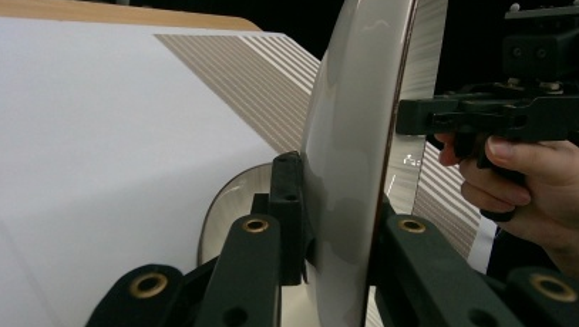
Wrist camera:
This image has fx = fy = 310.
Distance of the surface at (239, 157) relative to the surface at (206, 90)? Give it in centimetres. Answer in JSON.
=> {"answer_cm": 10.9}
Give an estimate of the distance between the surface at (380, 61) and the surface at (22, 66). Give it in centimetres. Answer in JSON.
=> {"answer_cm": 32.2}
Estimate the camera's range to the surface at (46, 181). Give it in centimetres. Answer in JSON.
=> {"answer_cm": 19.6}
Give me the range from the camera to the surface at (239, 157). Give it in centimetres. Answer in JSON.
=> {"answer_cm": 29.4}
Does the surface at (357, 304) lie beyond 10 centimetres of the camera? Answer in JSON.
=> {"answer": false}
